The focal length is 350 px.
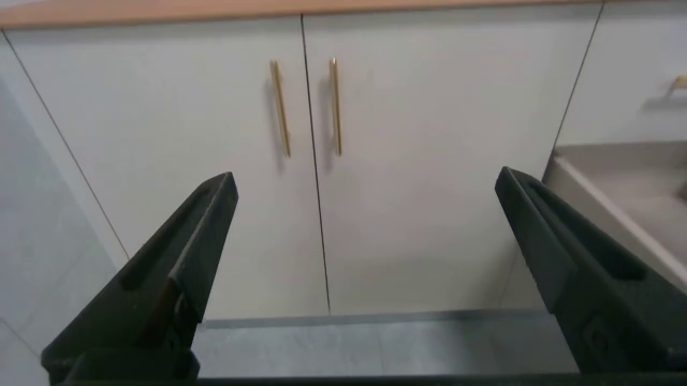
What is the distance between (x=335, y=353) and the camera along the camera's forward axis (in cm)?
76.5

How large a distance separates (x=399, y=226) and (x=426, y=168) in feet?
0.393

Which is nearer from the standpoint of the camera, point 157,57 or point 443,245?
point 157,57

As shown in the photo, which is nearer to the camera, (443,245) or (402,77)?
(402,77)

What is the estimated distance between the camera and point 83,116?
0.470 metres

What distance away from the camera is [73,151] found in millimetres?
501

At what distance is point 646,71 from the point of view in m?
0.461

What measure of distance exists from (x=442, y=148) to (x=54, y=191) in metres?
0.573

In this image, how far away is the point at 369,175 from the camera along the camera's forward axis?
542mm

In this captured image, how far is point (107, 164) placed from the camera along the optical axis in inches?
20.21

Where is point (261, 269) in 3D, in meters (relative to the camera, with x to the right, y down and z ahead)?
(-0.151, 0.137, 0.655)

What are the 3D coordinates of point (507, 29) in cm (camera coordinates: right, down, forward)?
(19.8, -20.1, 42.3)

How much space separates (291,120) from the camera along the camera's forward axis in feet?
1.586

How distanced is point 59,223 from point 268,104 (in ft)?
1.207

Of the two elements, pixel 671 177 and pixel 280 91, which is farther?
pixel 671 177

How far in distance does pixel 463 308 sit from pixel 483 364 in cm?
12.6

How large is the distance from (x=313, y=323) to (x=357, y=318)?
10.1 cm

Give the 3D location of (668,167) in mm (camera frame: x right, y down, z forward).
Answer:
(576, -49, 618)

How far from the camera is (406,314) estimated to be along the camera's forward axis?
79.9cm

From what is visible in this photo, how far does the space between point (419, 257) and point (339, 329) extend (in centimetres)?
28.2

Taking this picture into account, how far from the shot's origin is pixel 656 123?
0.506m

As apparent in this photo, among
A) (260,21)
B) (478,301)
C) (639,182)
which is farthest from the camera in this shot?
(478,301)

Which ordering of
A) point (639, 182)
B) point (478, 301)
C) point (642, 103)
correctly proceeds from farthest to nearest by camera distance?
point (478, 301)
point (639, 182)
point (642, 103)
